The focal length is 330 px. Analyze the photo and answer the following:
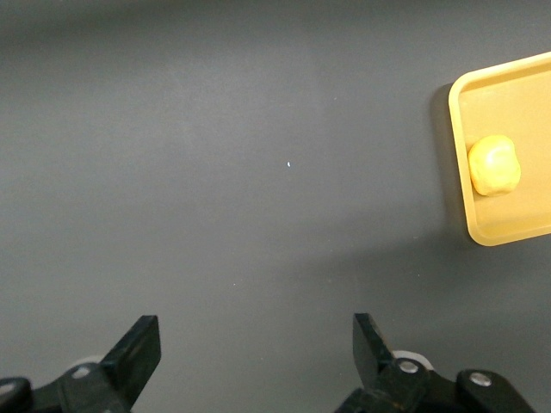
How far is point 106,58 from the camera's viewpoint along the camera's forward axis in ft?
1.654

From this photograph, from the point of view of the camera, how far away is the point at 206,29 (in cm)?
49.5

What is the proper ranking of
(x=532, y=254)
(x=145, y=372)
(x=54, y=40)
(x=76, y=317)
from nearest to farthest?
(x=145, y=372), (x=54, y=40), (x=532, y=254), (x=76, y=317)

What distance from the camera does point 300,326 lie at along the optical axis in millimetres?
567

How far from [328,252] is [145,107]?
1.206ft

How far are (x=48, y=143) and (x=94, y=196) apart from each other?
0.108 metres

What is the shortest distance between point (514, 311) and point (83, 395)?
65.7 centimetres

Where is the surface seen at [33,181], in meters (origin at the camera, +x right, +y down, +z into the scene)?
(-0.398, -0.047, 0.536)

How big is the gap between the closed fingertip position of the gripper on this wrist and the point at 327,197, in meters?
0.386

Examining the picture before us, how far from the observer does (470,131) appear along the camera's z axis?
506 millimetres

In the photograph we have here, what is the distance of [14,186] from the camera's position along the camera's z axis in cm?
53.8

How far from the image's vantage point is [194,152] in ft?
1.720

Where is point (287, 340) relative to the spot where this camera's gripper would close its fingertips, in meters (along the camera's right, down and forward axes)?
(0.027, 0.161, 0.408)

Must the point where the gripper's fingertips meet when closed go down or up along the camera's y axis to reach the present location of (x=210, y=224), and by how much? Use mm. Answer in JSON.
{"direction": "up", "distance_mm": 38}

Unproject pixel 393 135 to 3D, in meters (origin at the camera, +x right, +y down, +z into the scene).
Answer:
(0.177, -0.115, 0.513)

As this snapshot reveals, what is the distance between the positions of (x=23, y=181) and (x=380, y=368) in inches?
24.59

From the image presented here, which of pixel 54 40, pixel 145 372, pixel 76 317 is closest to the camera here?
pixel 145 372

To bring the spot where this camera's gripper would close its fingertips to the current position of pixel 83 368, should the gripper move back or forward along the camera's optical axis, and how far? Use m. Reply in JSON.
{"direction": "back", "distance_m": 0.060}

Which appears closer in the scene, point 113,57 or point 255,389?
point 113,57

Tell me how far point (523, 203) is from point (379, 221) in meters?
0.229

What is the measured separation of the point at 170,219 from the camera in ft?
1.779

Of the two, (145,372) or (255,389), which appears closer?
(145,372)

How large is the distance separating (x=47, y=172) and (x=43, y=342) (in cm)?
30.2

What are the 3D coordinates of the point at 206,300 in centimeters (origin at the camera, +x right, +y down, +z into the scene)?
(-12.2, 15.3, 56.3)

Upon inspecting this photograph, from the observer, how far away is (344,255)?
545 millimetres

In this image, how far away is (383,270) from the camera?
0.548 m
